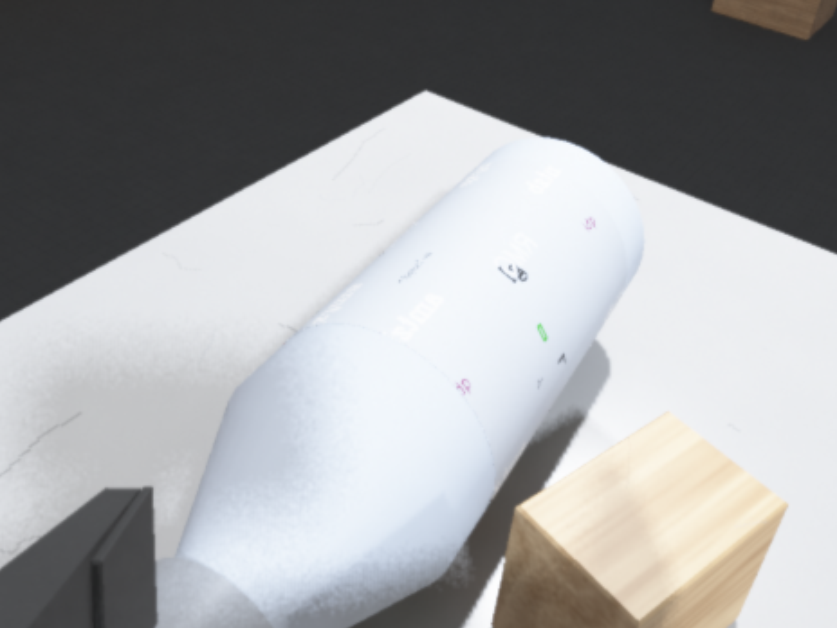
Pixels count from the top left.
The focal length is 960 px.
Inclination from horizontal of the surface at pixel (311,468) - 26 degrees
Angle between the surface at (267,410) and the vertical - 55 degrees
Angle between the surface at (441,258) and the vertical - 83 degrees
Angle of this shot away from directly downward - 51 degrees
